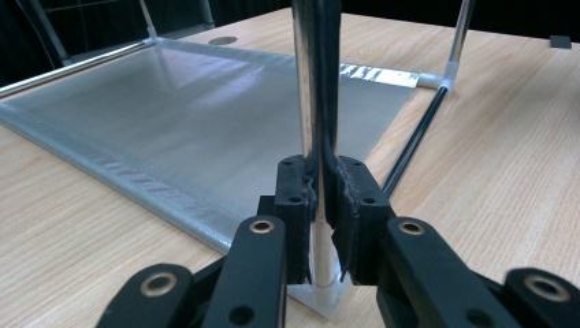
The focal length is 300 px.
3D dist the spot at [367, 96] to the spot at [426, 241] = 261 mm
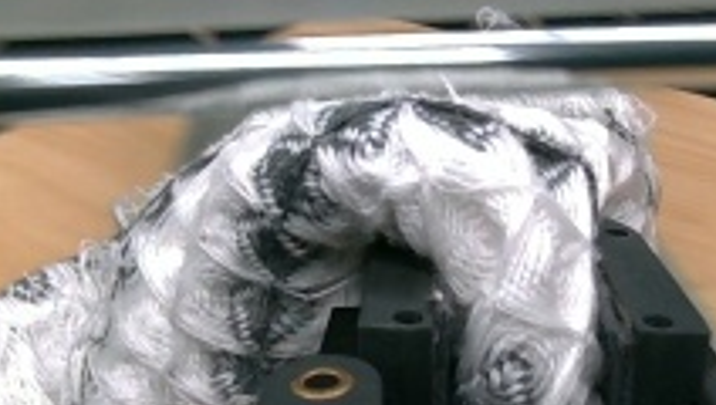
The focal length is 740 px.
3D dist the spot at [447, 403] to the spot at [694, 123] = 498 mm
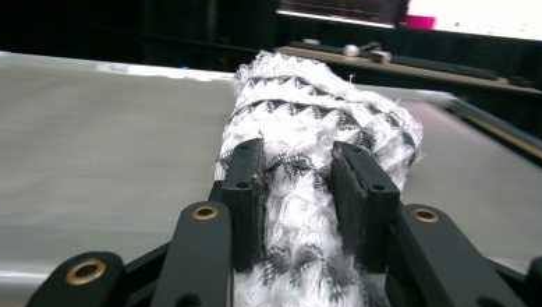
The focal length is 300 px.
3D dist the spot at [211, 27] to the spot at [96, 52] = 762 mm
